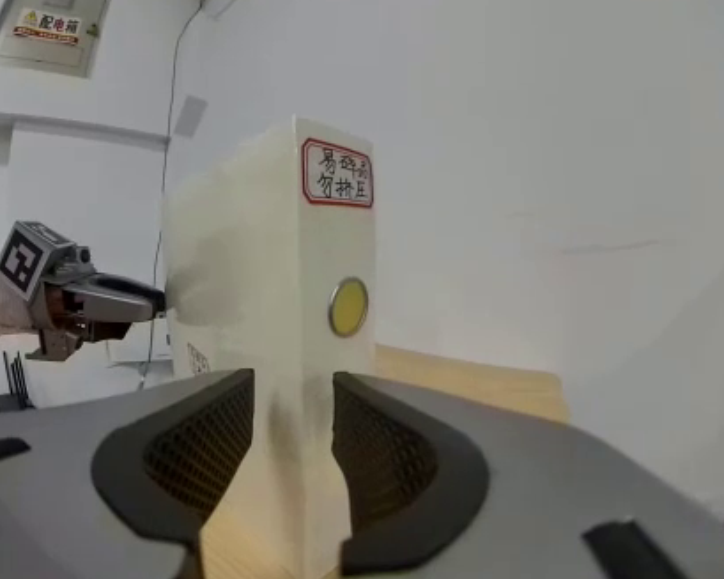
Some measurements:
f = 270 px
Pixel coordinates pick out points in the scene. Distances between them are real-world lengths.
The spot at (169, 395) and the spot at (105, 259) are 102.8 cm apart.
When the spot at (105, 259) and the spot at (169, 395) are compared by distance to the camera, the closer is the spot at (169, 395).
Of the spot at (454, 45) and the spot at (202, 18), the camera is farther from the spot at (202, 18).
